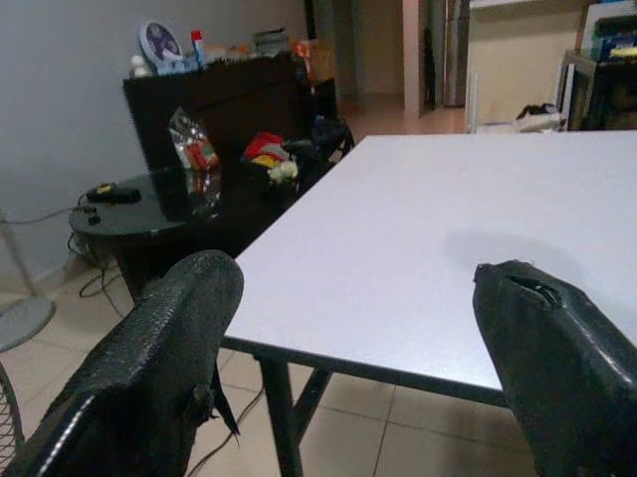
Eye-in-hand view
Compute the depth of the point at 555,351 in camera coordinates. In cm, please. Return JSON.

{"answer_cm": 7.0}

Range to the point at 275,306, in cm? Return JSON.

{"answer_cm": 40.5}

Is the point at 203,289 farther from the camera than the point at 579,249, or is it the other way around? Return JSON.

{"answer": "point at 579,249"}

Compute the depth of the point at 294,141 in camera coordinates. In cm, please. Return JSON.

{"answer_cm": 135.8}

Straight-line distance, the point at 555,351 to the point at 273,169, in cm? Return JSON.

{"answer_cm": 135.2}

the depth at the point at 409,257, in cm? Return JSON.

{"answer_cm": 45.3}

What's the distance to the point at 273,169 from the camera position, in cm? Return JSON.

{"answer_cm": 138.0}

